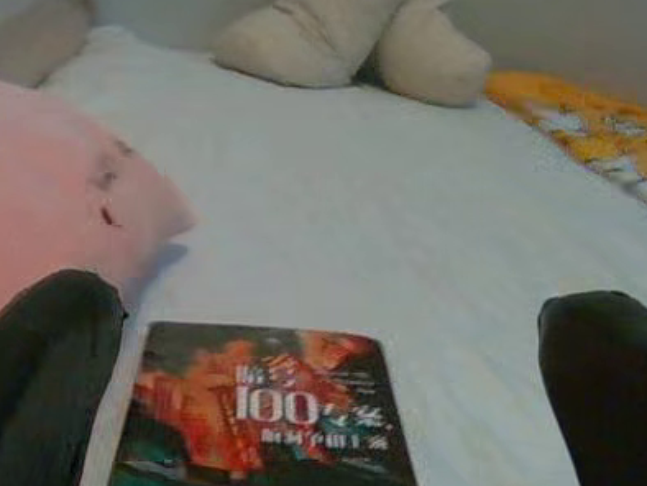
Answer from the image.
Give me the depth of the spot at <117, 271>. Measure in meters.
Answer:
Roughly 0.319 meters.
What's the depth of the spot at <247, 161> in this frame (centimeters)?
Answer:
Approximately 72.6 centimeters.
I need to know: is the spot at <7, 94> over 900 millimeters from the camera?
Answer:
no
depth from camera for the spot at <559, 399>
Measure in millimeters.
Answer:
Close to 102 millimeters.
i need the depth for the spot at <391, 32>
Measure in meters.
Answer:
Roughly 1.153 meters.
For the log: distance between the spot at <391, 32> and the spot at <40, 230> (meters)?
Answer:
It comes to 0.969 meters.
